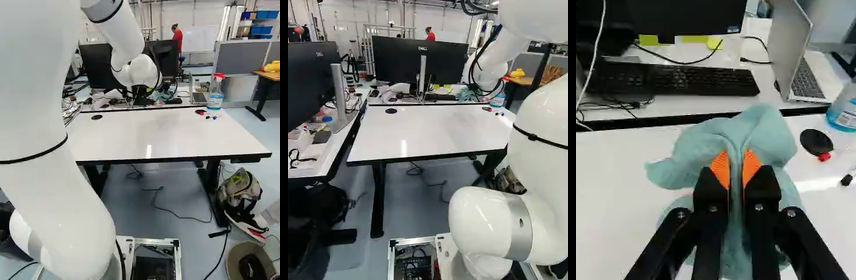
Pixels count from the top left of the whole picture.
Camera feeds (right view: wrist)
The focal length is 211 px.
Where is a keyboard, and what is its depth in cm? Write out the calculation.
Pixel: (674, 78)
Edges: (591, 77), (754, 80)
Apparent size = sqrt((754 - 591)^2 + (80 - 77)^2) = 163 px
True size: about 42.6 cm
Distance from the camera = focal length * true size / apparent size = 211 * 42.6 / 163 = 55.1 cm
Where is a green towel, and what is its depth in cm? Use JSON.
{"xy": [748, 130], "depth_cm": 18.6}
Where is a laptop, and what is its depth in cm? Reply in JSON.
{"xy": [807, 77], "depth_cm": 69.0}
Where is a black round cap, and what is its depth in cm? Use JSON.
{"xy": [816, 141], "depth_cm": 54.0}
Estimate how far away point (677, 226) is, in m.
0.116
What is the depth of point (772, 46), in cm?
73.2
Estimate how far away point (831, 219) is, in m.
0.412
